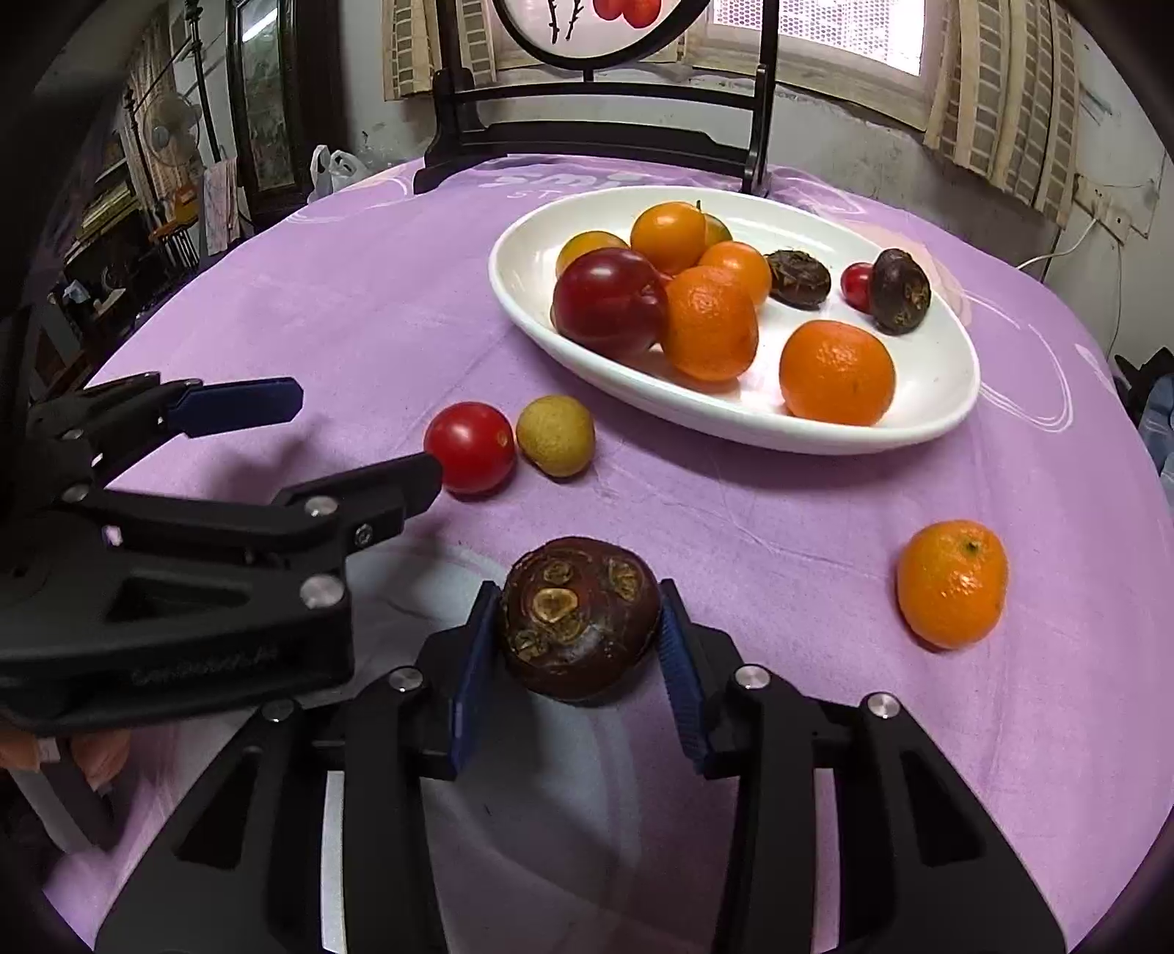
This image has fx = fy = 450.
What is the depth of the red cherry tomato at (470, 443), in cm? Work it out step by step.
True size ≈ 2.9 cm
Edges: (451, 406), (494, 487)
Size in pixels = √((494 - 451)² + (487 - 406)²) = 92 px
Distance from the camera = focal length · true size / size in pixels = 450 · 2.9 / 92 = 14.2 cm
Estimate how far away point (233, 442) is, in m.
0.169
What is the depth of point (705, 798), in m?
0.090
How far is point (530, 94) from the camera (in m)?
0.332
